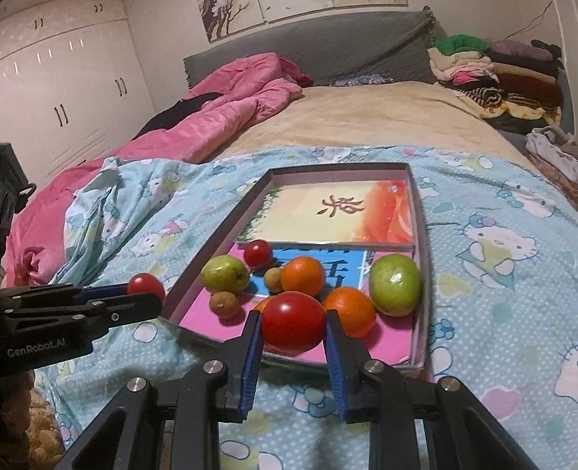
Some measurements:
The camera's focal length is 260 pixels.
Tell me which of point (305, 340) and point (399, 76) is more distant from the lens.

point (399, 76)

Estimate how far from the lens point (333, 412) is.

14.5 cm

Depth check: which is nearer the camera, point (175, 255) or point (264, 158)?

point (175, 255)

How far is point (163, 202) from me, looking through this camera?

50.2 cm

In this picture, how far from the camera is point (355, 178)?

36.4 cm

